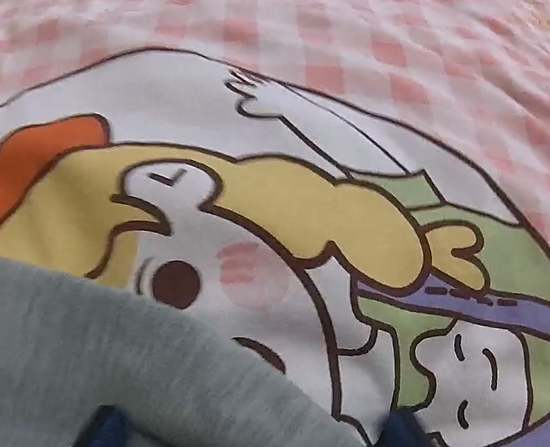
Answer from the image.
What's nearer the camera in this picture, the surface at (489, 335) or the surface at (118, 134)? the surface at (489, 335)
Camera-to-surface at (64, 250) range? 11 cm
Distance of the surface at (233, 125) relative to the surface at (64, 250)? 7 cm
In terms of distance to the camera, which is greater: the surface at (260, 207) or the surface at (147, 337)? the surface at (260, 207)
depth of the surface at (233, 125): 14 cm
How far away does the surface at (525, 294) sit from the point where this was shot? 12 cm
